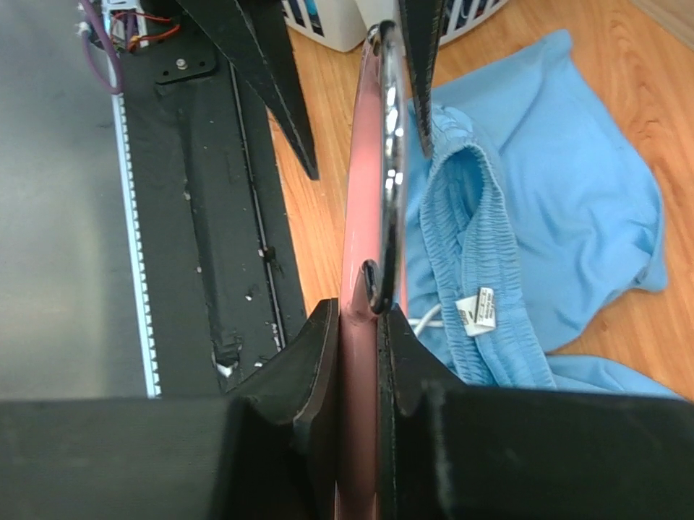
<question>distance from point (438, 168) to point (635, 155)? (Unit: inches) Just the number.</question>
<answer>8.2</answer>
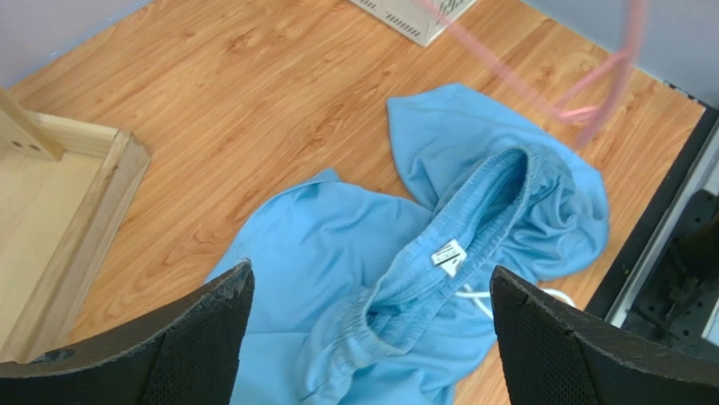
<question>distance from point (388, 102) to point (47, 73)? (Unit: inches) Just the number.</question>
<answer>17.5</answer>
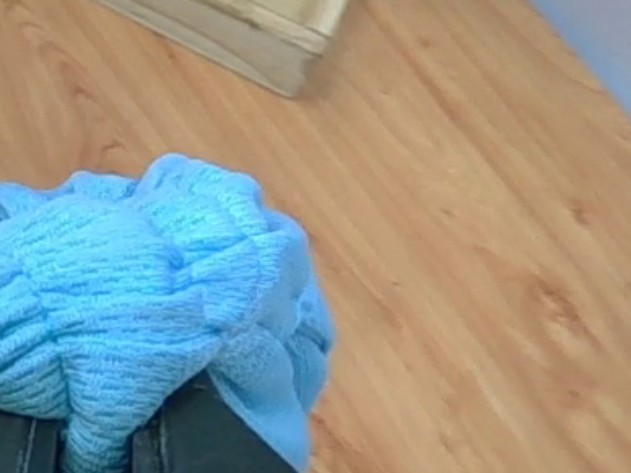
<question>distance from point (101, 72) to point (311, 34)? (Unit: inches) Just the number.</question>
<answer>5.1</answer>
